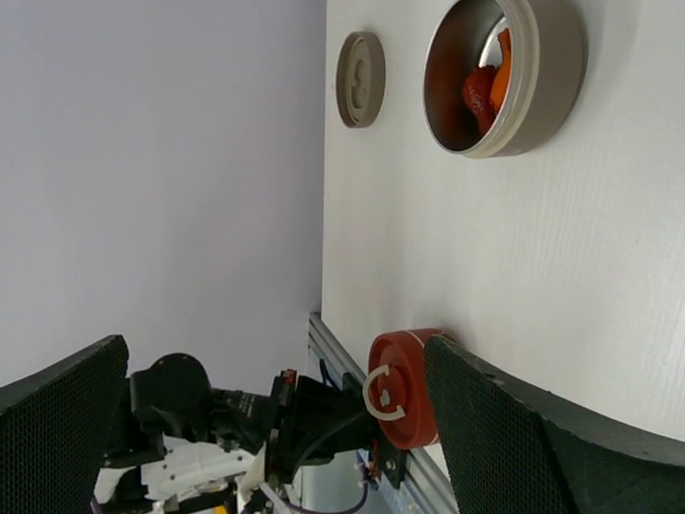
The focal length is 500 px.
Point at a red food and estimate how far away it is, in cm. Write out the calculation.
Pixel: (476, 92)
Opposite edges: (479, 67), (479, 131)
Span in the image = 131 - 67 = 64 px
Actual span ≈ 4.8 cm
Depth = focal length × actual span / span in the image = 500 × 4.8 / 64 = 37.5 cm
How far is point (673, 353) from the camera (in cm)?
27.6
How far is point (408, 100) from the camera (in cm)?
53.5
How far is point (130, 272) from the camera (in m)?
0.871
